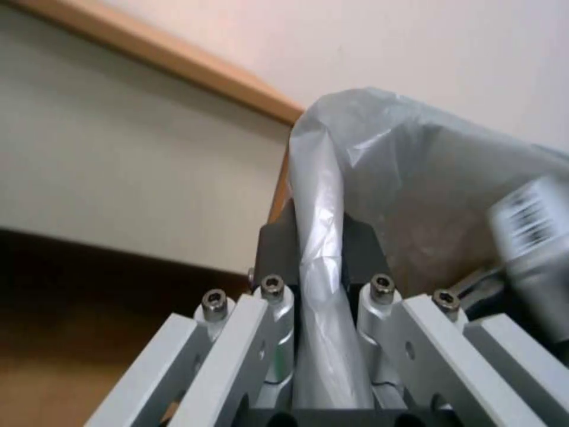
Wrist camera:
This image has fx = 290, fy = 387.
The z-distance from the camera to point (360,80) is 0.659 metres.
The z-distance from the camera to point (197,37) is 0.546 metres.
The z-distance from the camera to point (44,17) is 0.215 metres.
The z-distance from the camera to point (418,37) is 0.662 metres.
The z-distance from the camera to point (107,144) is 0.260 metres.
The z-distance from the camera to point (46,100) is 0.238 metres.
